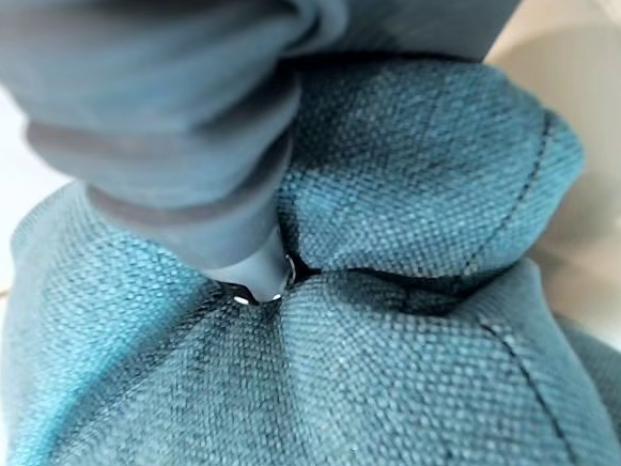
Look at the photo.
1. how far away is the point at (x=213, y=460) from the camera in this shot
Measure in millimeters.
The camera is 70 millimeters from the point at (x=213, y=460).
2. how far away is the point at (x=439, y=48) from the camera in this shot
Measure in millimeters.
The camera is 70 millimeters from the point at (x=439, y=48).
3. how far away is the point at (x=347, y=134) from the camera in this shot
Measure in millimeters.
The camera is 71 millimeters from the point at (x=347, y=134).
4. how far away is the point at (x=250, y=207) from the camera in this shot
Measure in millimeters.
The camera is 67 millimeters from the point at (x=250, y=207).
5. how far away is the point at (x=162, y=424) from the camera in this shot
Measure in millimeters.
The camera is 77 millimeters from the point at (x=162, y=424).
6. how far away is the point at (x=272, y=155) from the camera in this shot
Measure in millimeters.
The camera is 66 millimeters from the point at (x=272, y=155).
